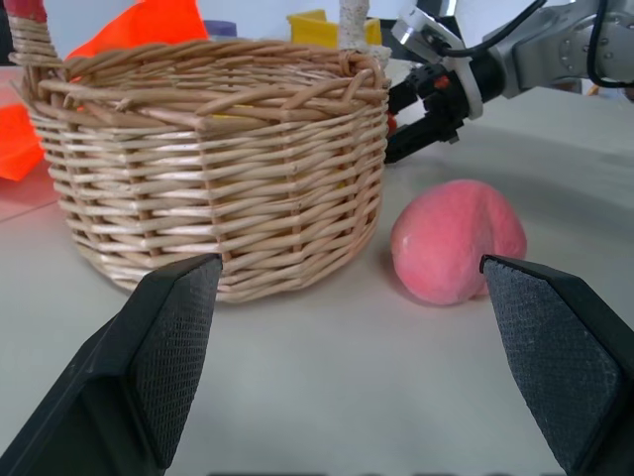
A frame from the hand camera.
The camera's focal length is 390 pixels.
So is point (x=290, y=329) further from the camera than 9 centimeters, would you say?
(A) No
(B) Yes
B
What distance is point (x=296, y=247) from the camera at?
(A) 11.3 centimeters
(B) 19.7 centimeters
B
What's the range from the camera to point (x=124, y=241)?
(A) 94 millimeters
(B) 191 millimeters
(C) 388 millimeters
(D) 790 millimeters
B
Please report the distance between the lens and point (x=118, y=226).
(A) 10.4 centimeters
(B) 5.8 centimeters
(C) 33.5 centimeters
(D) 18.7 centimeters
D
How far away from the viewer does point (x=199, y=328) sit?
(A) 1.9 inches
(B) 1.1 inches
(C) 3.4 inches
C
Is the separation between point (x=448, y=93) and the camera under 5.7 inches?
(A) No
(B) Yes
A
